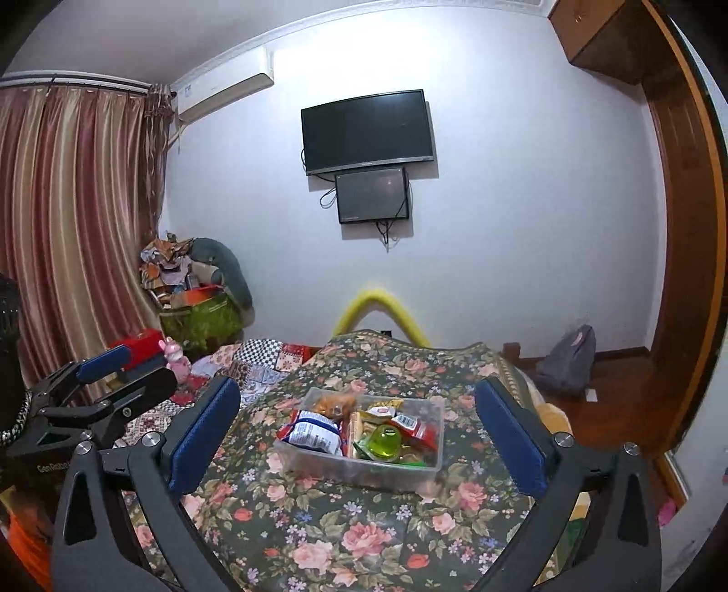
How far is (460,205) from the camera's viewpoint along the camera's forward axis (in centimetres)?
138.7

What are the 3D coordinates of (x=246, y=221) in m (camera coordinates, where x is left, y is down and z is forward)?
(0.730, -0.540, 1.734)

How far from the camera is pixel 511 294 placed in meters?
1.46

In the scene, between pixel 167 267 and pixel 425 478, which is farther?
pixel 167 267

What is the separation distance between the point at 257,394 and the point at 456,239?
1256 mm

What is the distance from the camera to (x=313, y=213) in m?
1.61

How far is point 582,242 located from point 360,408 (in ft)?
5.35

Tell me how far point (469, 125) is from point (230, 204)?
1.60 metres

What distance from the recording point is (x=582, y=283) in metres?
1.30

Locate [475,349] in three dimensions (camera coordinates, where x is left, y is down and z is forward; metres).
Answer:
(-0.363, 0.145, 0.794)

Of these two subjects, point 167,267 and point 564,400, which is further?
point 167,267

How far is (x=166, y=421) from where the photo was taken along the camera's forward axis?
730 millimetres

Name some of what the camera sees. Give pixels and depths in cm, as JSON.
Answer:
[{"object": "bin", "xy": [354, 469], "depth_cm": 36.0}, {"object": "grey backpack", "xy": [569, 360], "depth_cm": 114.3}]

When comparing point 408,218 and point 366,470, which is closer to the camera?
point 366,470

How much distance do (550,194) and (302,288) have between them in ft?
5.32

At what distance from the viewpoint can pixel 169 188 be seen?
1.83 meters

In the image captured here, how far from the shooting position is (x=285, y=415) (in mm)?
552

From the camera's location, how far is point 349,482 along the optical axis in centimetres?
38.1
